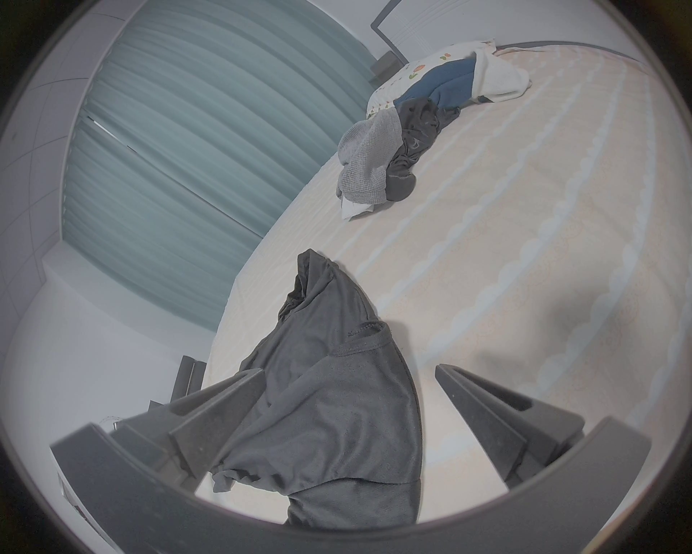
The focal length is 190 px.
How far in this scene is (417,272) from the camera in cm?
19.9

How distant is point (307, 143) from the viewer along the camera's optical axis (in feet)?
3.874

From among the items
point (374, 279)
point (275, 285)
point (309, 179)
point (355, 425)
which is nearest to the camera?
point (355, 425)

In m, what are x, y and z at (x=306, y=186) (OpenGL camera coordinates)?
(-0.227, 0.537, -1.028)

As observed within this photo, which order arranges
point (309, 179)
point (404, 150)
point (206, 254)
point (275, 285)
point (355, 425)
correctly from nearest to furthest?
point (355, 425) < point (404, 150) < point (275, 285) < point (309, 179) < point (206, 254)

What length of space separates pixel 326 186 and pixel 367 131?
407 mm

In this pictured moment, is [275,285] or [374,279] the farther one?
[275,285]

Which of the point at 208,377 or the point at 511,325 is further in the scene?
the point at 208,377

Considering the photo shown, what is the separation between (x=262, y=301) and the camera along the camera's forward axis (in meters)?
0.539

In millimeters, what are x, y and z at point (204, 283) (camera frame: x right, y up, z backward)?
(-1517, -61, -1714)

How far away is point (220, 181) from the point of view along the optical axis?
3.921ft

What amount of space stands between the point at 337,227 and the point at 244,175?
1305mm

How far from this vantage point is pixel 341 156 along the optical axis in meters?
0.329

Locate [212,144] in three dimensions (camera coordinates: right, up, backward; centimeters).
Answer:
(-98.3, 98.1, -101.2)

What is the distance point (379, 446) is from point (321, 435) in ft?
0.242

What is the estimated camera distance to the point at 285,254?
59.9cm

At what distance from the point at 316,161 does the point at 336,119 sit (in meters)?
0.353

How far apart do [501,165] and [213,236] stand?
6.227 feet

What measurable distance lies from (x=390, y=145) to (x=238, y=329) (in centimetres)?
71.7

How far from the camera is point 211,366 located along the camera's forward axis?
28.31 inches

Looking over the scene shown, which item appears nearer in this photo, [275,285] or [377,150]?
[377,150]

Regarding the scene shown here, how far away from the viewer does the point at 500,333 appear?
0.113 meters

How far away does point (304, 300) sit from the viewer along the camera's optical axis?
32.5 centimetres
